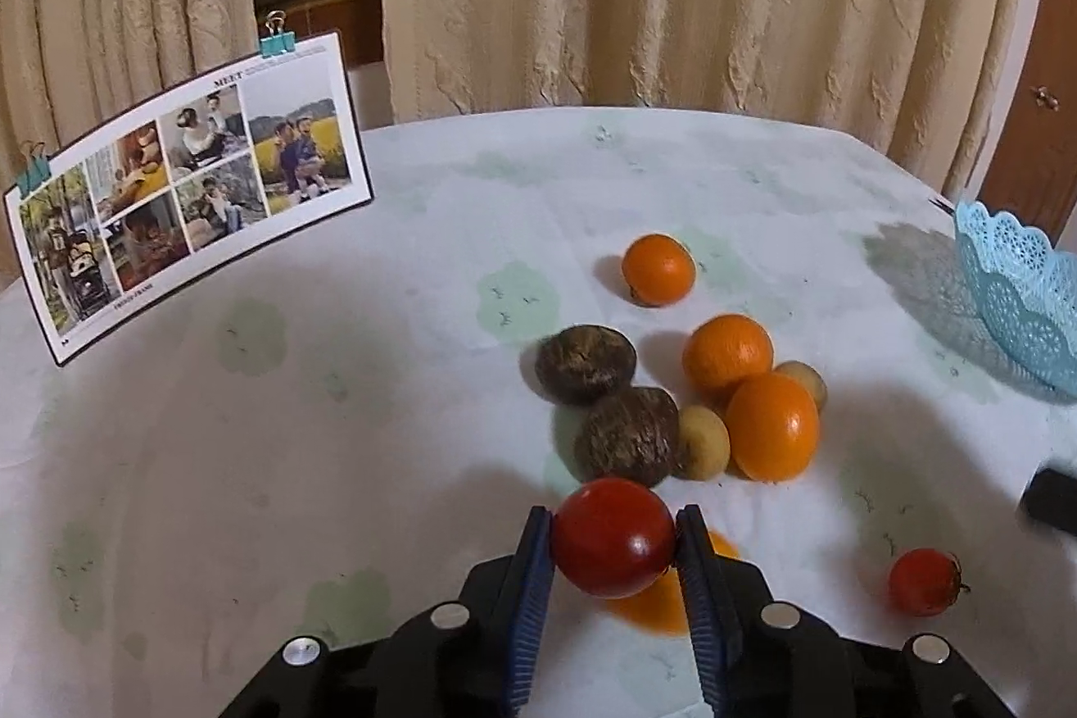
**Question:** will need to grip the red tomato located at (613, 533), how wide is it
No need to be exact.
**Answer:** Close to 3 cm.

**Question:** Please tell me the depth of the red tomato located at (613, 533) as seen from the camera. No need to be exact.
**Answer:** Depth: 11 cm.

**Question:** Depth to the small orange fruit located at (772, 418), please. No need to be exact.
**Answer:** Its depth is about 18 cm.

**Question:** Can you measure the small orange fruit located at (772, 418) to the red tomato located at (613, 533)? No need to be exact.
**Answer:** That's roughly 9 cm.

